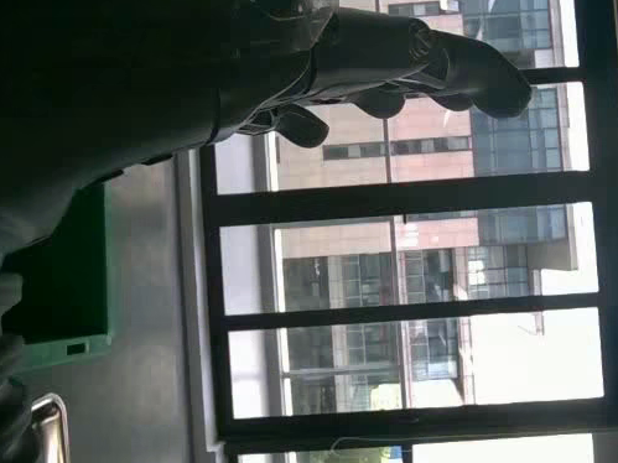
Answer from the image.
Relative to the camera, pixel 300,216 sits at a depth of 307.9 cm.
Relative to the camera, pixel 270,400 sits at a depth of 305.4 cm.
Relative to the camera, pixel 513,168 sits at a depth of 285.9 cm.
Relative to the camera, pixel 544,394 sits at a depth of 273.6 cm.
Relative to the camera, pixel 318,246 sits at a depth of 307.4 cm.
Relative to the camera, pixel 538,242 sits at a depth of 281.7 cm.
